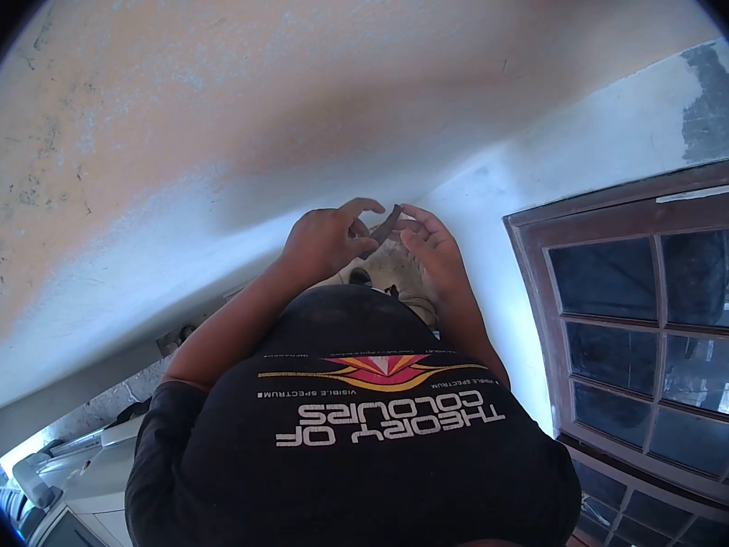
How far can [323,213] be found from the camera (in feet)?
1.055

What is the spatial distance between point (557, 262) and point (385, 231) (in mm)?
573

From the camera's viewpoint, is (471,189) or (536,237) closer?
(536,237)

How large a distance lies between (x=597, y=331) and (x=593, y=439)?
44.3 cm

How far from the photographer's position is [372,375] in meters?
0.221

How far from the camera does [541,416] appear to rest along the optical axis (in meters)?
0.871

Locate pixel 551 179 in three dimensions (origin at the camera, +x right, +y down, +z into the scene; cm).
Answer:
(43.8, -22.7, 52.9)

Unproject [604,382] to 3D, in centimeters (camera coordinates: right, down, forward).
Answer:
(70.4, 31.2, 55.1)

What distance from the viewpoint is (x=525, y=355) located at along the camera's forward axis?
2.784ft

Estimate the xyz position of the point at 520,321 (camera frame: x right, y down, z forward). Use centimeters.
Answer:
(52.0, 15.7, 82.5)

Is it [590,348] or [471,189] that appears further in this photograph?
[471,189]

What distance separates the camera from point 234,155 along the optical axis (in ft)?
0.633

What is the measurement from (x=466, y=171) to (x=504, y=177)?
140 millimetres

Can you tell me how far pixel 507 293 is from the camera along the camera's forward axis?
848 millimetres

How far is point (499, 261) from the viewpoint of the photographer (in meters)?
0.839

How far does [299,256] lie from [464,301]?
0.690ft

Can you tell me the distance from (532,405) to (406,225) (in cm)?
98.8

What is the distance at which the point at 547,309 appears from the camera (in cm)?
71.2

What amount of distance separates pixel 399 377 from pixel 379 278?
1.172m

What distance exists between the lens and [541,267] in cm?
68.7

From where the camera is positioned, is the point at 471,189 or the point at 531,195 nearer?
the point at 531,195
